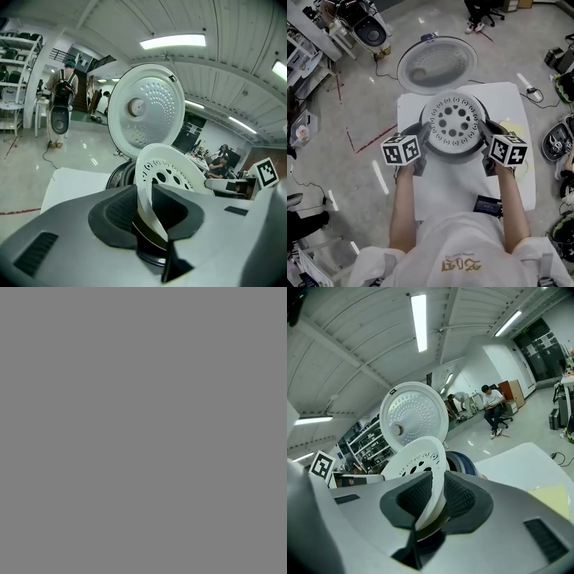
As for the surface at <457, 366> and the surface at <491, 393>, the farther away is the surface at <457, 366>.
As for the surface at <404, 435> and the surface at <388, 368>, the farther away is the surface at <388, 368>.
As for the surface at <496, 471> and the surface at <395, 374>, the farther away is the surface at <395, 374>.
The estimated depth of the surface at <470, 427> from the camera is 3.01 m.
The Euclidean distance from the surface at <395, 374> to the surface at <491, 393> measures 2.85 m.
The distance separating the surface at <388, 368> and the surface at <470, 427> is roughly 3.30 m.
